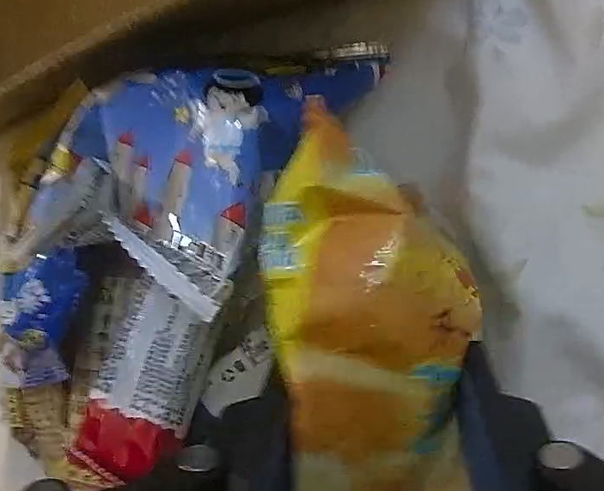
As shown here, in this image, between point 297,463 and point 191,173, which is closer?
point 297,463

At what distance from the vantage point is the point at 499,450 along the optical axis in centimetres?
8.0

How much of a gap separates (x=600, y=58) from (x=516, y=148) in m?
0.04

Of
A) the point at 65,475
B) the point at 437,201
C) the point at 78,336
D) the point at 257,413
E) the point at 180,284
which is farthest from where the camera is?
the point at 65,475

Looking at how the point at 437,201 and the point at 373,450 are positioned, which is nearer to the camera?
the point at 373,450

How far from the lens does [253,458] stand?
0.08 meters

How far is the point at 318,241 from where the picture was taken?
0.10 m

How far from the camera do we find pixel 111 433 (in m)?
0.16

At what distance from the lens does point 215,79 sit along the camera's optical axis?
0.14m

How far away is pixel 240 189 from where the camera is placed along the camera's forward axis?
0.13 metres

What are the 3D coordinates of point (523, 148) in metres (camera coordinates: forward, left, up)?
(0.144, -0.065, 0.028)

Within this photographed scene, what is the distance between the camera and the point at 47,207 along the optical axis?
0.15 m

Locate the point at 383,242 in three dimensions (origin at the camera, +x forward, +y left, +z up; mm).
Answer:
(101, -16, 1)

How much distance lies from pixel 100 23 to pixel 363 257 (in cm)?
19.9

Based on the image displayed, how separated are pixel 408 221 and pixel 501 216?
2.16 inches

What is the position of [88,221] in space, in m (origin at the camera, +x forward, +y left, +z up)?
(0.152, 0.065, 0.007)

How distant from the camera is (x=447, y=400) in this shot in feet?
0.35

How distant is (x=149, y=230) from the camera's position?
13.8 cm

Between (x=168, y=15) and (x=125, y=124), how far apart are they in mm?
32

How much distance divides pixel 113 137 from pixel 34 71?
0.03 meters

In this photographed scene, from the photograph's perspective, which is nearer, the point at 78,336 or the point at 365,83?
the point at 365,83

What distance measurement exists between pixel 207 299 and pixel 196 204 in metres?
0.02

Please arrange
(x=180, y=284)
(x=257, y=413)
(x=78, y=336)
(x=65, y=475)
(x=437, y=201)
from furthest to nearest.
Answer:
(x=65, y=475) → (x=78, y=336) → (x=437, y=201) → (x=180, y=284) → (x=257, y=413)
